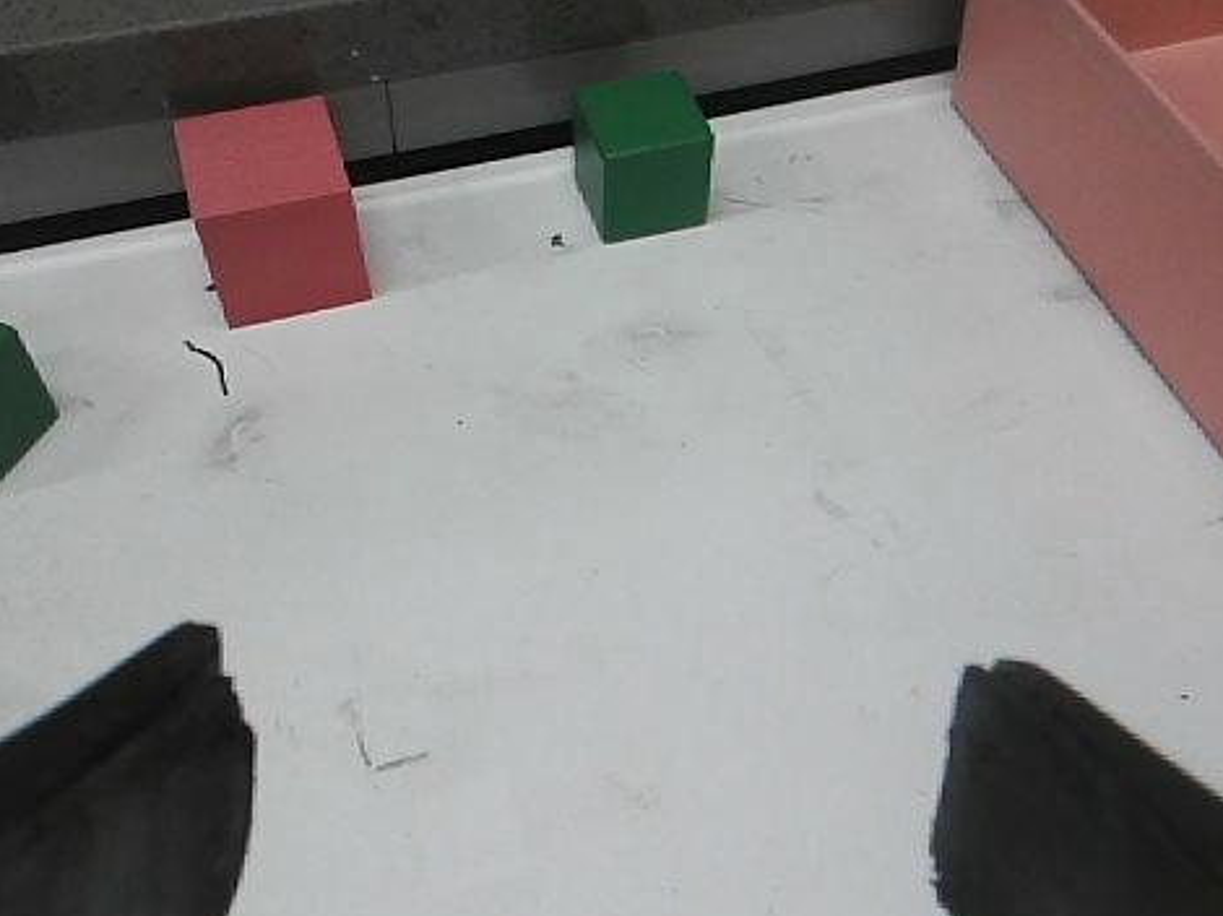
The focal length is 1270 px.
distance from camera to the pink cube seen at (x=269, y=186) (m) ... 0.480
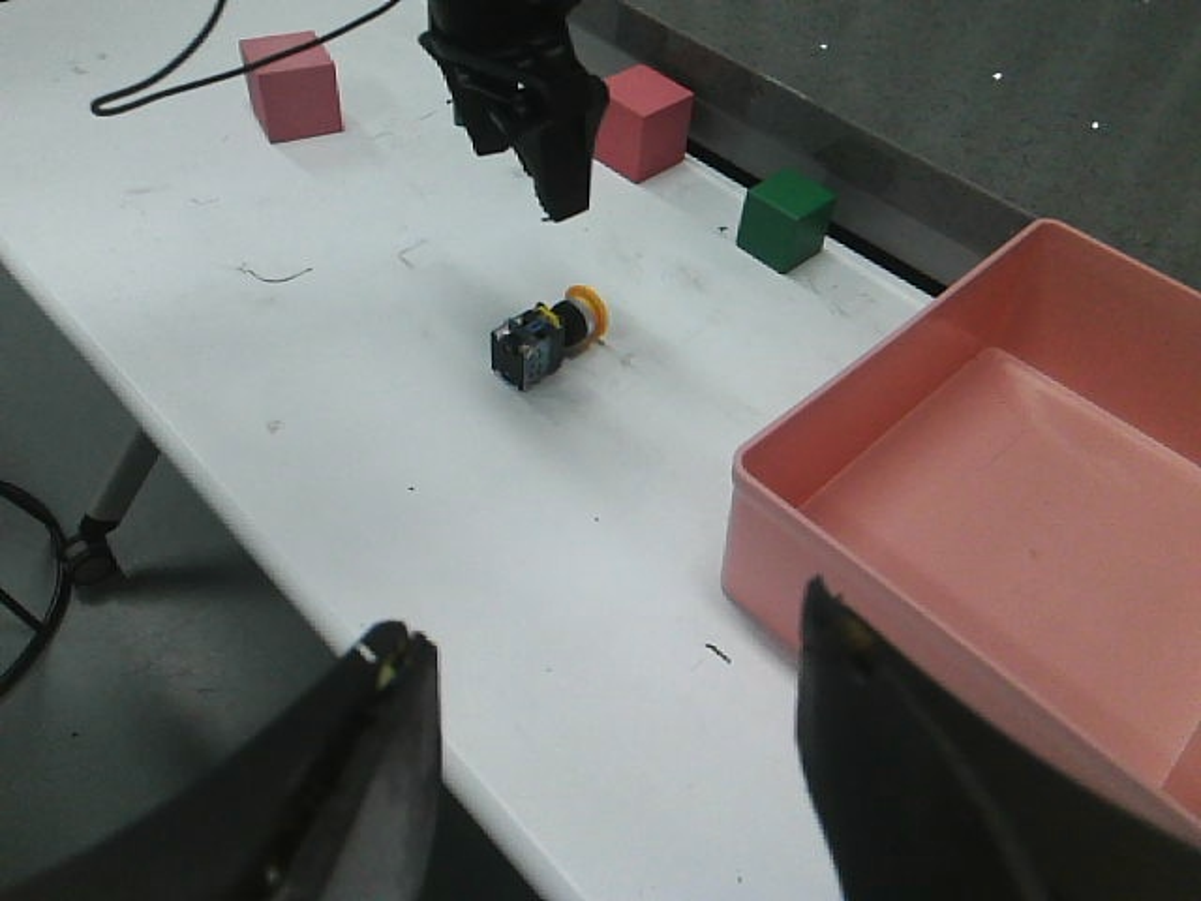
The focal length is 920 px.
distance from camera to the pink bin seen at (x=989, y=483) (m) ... 0.558
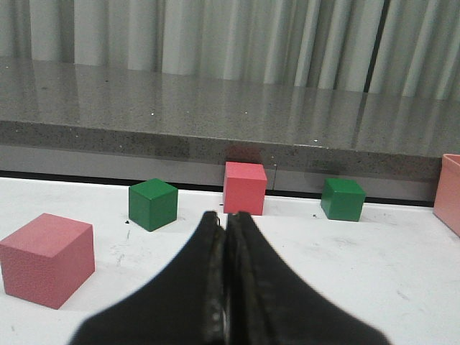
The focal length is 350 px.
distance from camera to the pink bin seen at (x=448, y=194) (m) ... 0.549
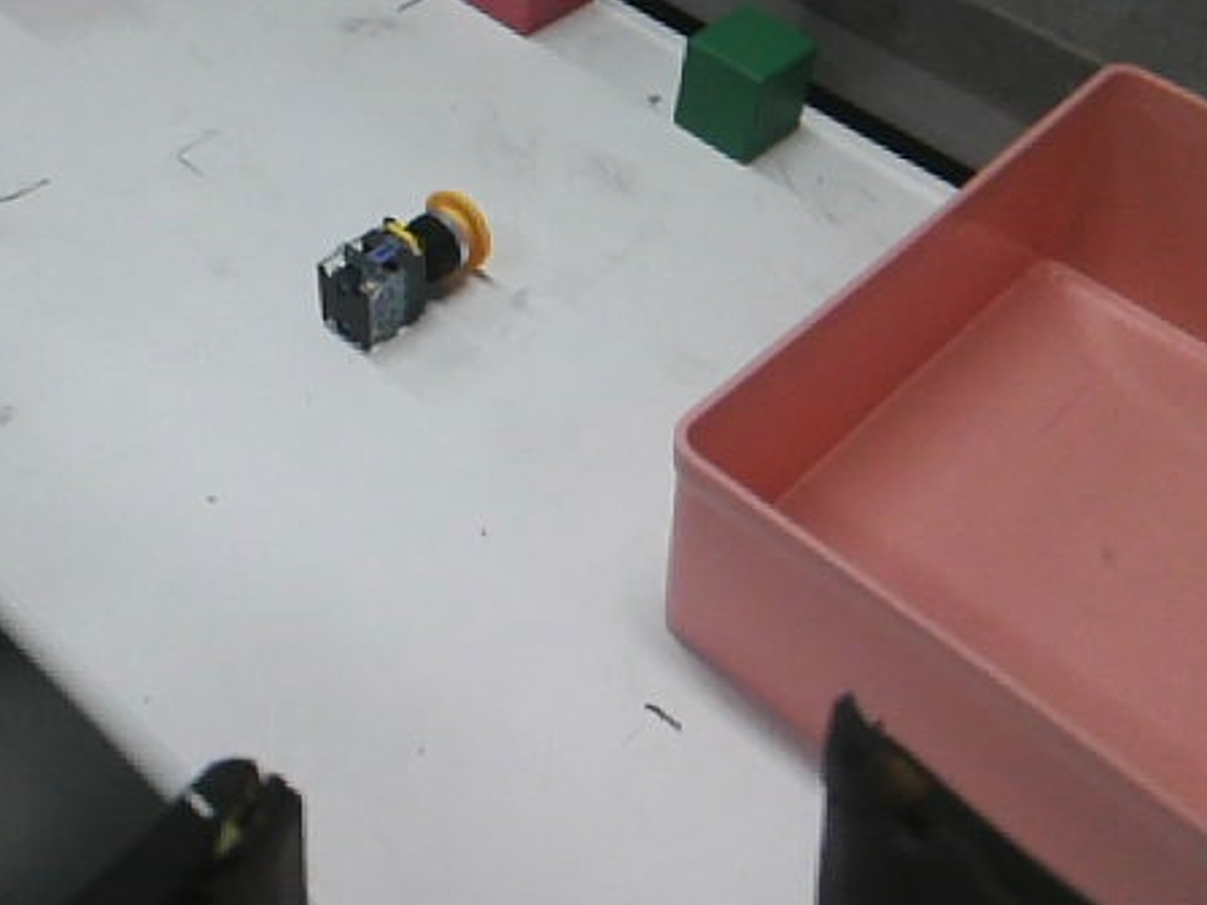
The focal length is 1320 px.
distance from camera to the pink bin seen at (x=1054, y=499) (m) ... 0.545
